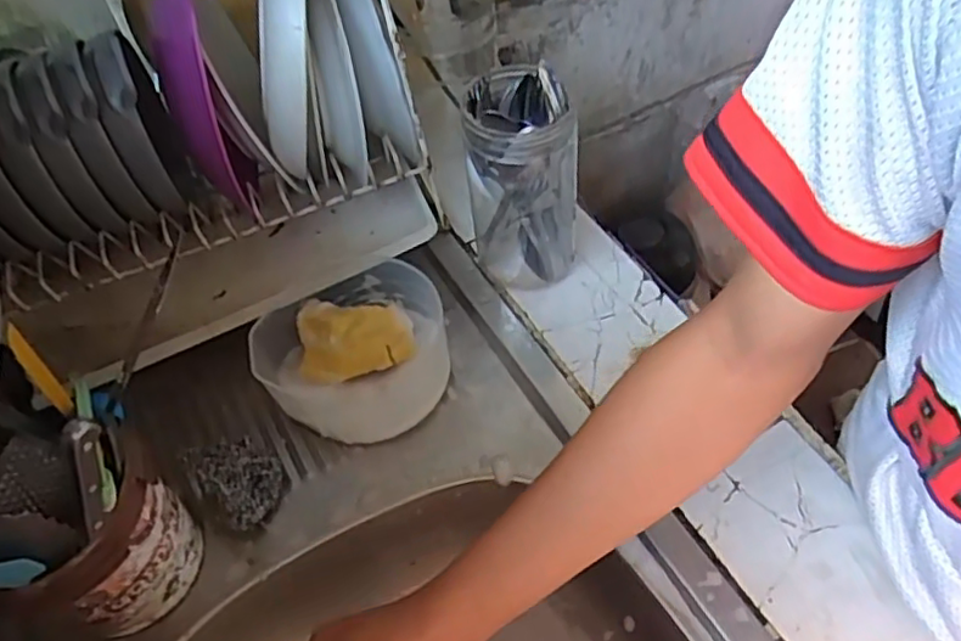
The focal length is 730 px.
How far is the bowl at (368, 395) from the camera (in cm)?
60.8
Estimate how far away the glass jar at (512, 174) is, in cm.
61.0
